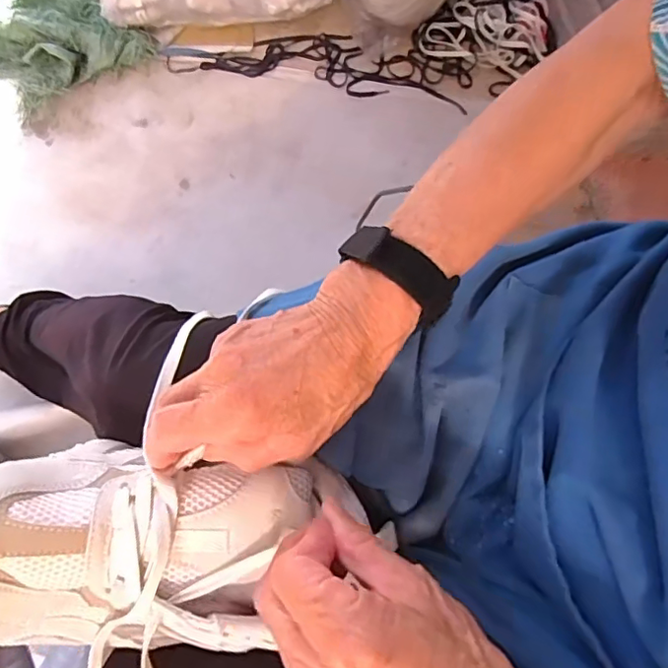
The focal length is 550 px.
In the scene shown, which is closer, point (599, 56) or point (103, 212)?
point (599, 56)

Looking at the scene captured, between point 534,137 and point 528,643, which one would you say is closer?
point 534,137

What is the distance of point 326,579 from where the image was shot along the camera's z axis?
0.242 metres

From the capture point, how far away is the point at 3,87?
2.888ft

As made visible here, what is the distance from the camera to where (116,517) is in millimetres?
296

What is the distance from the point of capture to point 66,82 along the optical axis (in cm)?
83.8

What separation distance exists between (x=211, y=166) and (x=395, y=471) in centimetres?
64.1

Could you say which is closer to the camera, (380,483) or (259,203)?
(380,483)

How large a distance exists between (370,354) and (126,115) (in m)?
0.786

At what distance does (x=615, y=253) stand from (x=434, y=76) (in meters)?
0.678

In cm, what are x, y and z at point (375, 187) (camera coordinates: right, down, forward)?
(6.5, -23.7, 86.5)

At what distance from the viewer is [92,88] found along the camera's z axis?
88.5cm

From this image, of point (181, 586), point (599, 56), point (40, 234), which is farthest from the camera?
point (40, 234)

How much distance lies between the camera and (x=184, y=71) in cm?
90.8

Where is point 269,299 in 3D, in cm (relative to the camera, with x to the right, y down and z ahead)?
(-4.7, -2.7, 39.4)

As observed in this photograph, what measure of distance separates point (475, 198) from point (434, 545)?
0.754ft

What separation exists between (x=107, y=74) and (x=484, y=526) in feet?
2.955

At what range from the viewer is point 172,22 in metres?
0.929

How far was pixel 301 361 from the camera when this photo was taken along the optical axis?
27.2 cm

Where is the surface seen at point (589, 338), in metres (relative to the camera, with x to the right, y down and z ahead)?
(0.145, -0.001, 0.334)

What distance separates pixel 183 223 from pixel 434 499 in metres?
0.591

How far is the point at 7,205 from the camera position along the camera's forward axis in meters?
0.810

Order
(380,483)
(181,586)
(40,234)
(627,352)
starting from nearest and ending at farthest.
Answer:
(181,586)
(627,352)
(380,483)
(40,234)
